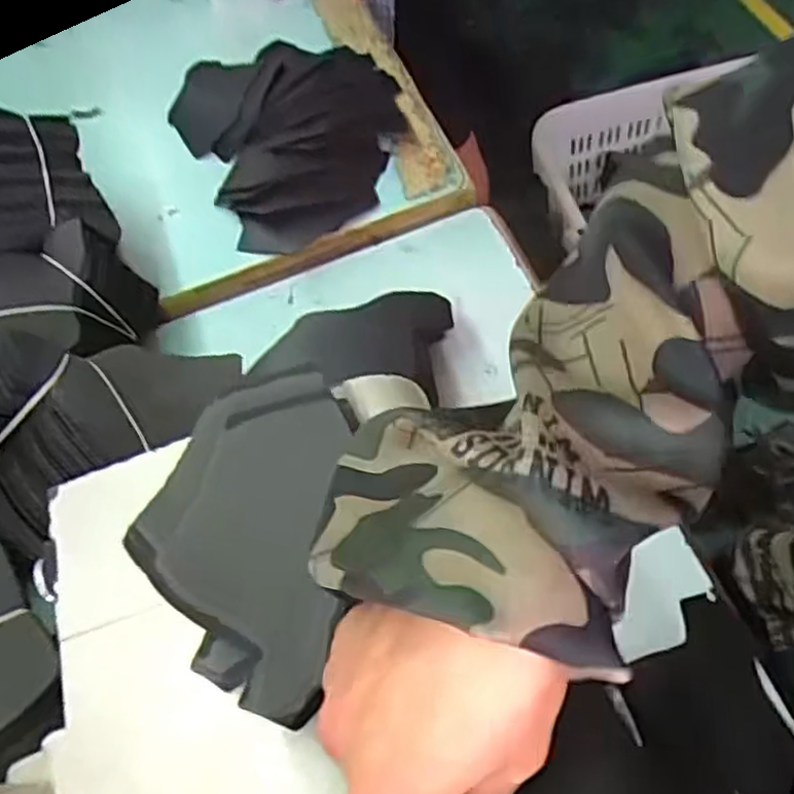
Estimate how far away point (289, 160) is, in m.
0.707
